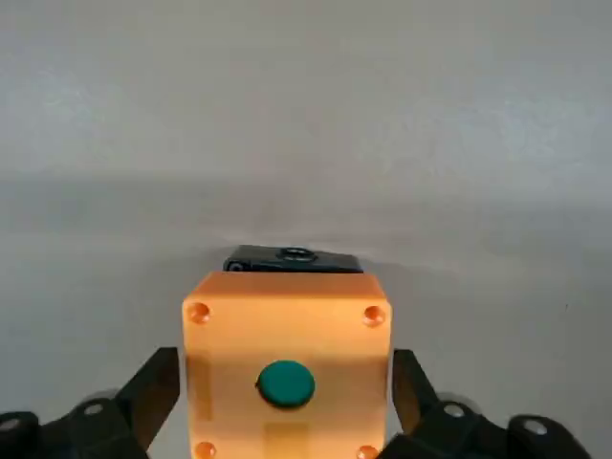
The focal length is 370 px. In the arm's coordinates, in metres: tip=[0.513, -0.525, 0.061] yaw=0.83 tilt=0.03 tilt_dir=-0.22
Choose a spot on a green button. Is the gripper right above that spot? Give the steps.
Green button: pixel (285, 382)
Going straight down, the gripper lands at: (288, 355)
Offset right in the image ≈ 0.000 m
Offset up in the image ≈ -0.001 m
Image right, in the arm's axes = (cos(yaw), sin(yaw)) = (cos(0.83), sin(0.83)) = (0.675, 0.738)
Image up, in the arm's axes = (-sin(yaw), cos(yaw)) = (-0.738, 0.675)
Move = offset right × image right + offset up × image up = 0.000 × (0.675, 0.738) + (-0.001) × (-0.738, 0.675) = (0.001, -0.001) m
Goal = tip + move = (0.513, -0.525) + (0.001, -0.001) = (0.514, -0.526) m
Distance to move = √(0.001² + (-0.001)²) = 0.001 m
Lined up (within 0.02 m)? 0.001 < 0.02, so yes
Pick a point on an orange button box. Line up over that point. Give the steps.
Orange button box: pixel (287, 330)
Going straight down, the gripper lands at: (288, 355)
Offset right in the image ≈ 0.001 m
Offset up in the image ≈ 0.020 m
Image right, in the arm's axes = (cos(yaw), sin(yaw)) = (cos(0.83), sin(0.83)) = (0.675, 0.738)
Image up, in the arm's axes = (-sin(yaw), cos(yaw)) = (-0.738, 0.675)
Move = offset right × image right + offset up × image up = 0.001 × (0.675, 0.738) + 0.020 × (-0.738, 0.675) = (-0.014, 0.014) m
Goal = tip + move = (0.513, -0.525) + (-0.014, 0.014) = (0.499, -0.511) m
Distance to move = √((-0.014)² + 0.014²) = 0.01980 m
Lined up before moving (within 0.02 m)? 0.01980 < 0.02, so yes
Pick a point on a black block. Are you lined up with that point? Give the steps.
Black block: pixel (295, 259)
Going straight down, the gripper lands at: (288, 355)
Offset right in the image ≈ 0.001 m
Offset up in the image ≈ 0.032 m
Image right, in the arm's axes = (cos(yaw), sin(yaw)) = (cos(0.83), sin(0.83)) = (0.675, 0.738)
Image up, in the arm's axes = (-sin(yaw), cos(yaw)) = (-0.738, 0.675)
Move = offset right × image right + offset up × image up = 0.001 × (0.675, 0.738) + 0.032 × (-0.738, 0.675) = (-0.023, 0.022) m
Goal = tip + move = (0.513, -0.525) + (-0.023, 0.022) = (0.490, -0.503) m
Distance to move = √((-0.023)² + 0.022²) = 0.032 m
Lined up (within 0.02 m)? 0.032 ≥ 0.02, so no
